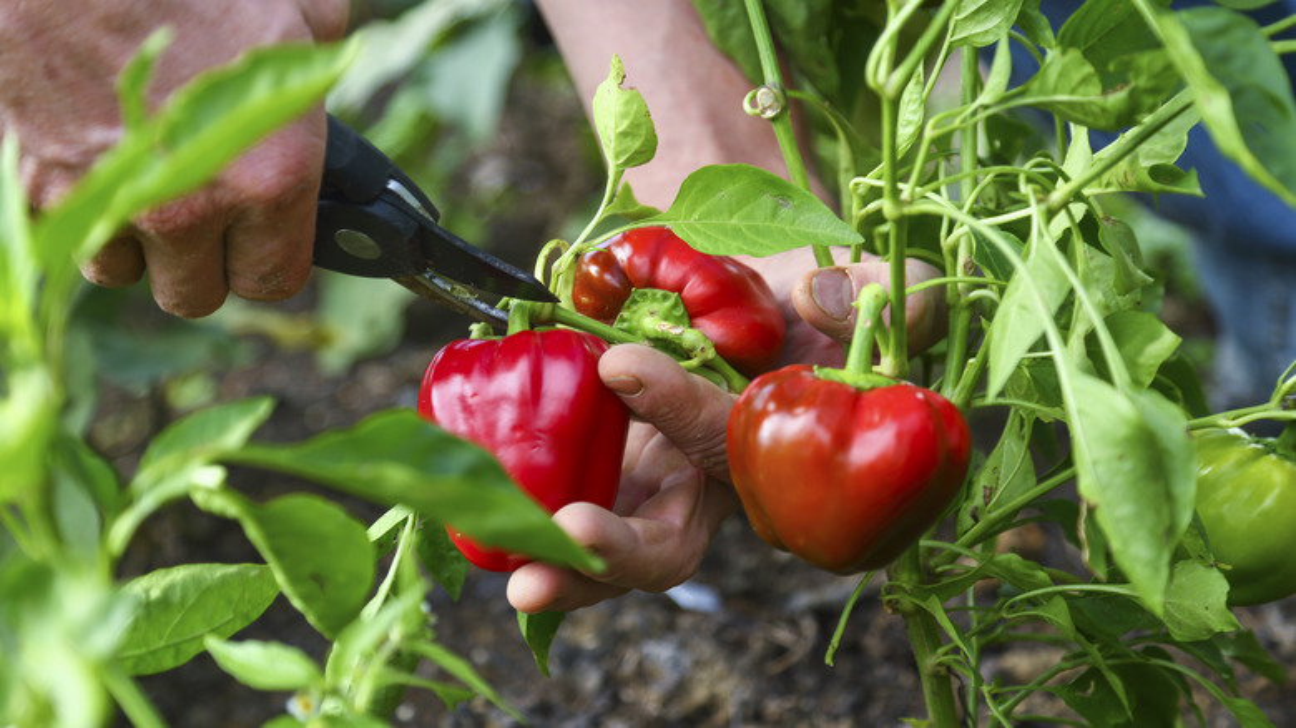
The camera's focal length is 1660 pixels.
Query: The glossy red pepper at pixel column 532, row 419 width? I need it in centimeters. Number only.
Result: 7.3
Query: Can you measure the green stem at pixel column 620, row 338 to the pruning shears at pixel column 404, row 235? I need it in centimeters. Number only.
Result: 8.8
